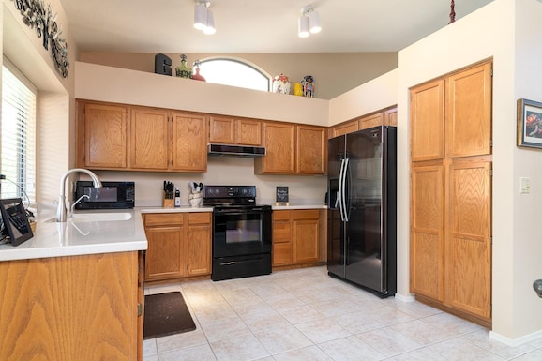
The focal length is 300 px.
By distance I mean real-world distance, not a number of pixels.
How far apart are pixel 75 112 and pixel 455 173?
153 inches

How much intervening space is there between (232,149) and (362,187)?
68.4 inches

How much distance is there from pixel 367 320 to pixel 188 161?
2.72 meters

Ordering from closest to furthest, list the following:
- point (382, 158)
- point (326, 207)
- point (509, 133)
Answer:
point (509, 133) → point (382, 158) → point (326, 207)

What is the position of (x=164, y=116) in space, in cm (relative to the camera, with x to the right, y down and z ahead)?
(-132, -79, 376)

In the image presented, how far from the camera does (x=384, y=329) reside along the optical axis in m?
2.34

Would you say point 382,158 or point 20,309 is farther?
point 382,158

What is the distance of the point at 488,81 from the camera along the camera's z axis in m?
2.31

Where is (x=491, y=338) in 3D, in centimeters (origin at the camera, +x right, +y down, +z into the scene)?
(165, 118, 217)

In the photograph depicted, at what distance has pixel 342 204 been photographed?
3.52 metres

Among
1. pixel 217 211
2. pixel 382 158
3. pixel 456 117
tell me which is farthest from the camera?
pixel 217 211

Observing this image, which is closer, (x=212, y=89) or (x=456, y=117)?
(x=456, y=117)

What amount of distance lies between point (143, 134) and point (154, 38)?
3.73 feet

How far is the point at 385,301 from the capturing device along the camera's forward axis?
9.73 ft

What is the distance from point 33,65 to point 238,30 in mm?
2202

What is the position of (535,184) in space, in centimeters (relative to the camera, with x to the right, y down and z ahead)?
(203, 3, 224)

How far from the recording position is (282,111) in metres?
4.38

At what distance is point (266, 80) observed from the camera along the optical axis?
4.74 meters

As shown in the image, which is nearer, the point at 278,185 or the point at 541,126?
the point at 541,126

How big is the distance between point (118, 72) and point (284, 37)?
6.94 ft

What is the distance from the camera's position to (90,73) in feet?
11.2

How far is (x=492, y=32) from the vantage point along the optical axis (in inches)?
89.5

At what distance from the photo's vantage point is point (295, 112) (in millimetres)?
4451
